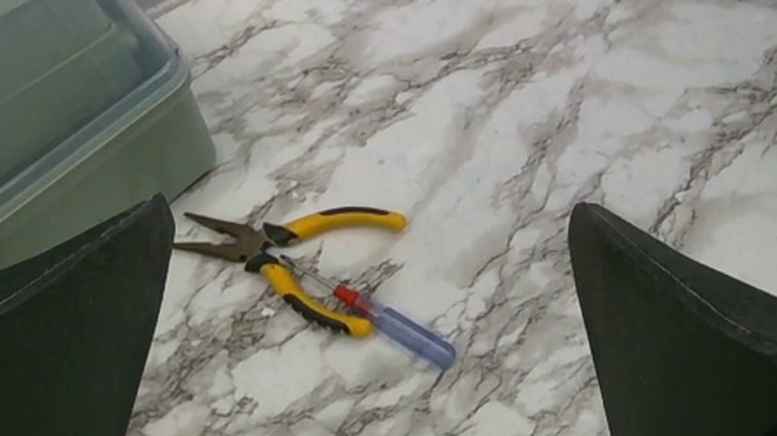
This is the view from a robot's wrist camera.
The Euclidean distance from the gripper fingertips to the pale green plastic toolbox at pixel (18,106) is 297 mm.
